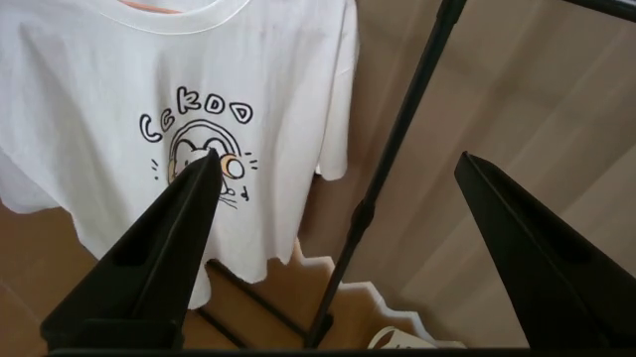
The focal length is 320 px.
(1) I'd like the distance from the camera to the point at [305, 314].
Solution: Estimated at 117.9 centimeters.
(2) I'd like the distance from the camera to the point at [314, 288].
Solution: Estimated at 126.3 centimeters.
(3) I'd like the distance from the camera to the point at [311, 288].
Solution: Estimated at 126.1 centimeters.
(4) I'd like the distance from the camera to the point at [397, 339].
Solution: Estimated at 104.9 centimeters.
(5) I'd like the distance from the camera to the point at [368, 292].
Solution: Estimated at 132.0 centimeters.
